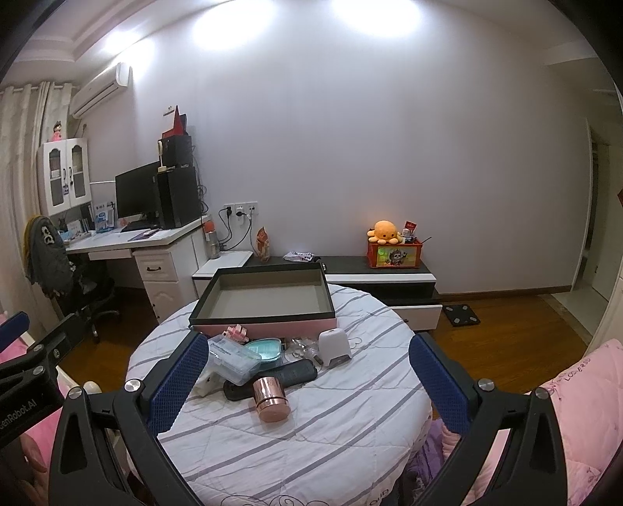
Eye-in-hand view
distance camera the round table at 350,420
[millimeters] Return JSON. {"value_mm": 275}
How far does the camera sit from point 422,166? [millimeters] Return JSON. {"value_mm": 1372}
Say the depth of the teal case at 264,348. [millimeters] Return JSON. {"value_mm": 386}
